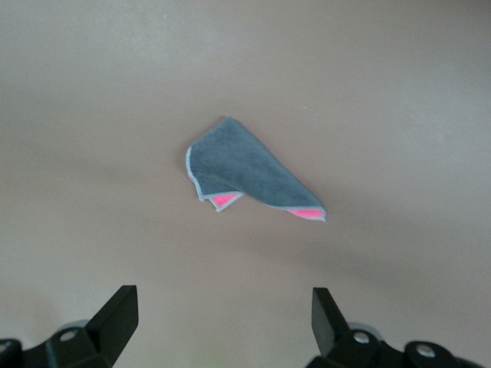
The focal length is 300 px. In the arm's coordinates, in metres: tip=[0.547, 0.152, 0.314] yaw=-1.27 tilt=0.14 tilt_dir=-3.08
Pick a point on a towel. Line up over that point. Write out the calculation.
Towel: at (229, 165)
Going straight down, the gripper lands at: (244, 174)
Gap right in the image ≈ -0.025 m
Gap up in the image ≈ 0.014 m
Image right, in the arm's axes = (cos(yaw), sin(yaw)) = (cos(-1.27), sin(-1.27)) = (0.296, -0.955)
Image up, in the arm's axes = (-sin(yaw), cos(yaw)) = (0.955, 0.296)
Move = gap right * image right + gap up * image up = -0.025 * (0.296, -0.955) + 0.014 * (0.955, 0.296) = (0.006, 0.028) m
Target = tip + move = (0.547, 0.152) + (0.006, 0.028) = (0.553, 0.180) m
Length of the move = sqrt(0.006^2 + 0.028^2) = 0.029 m
Lined up already (within 0.02 m)? 0.029 >= 0.02, so no
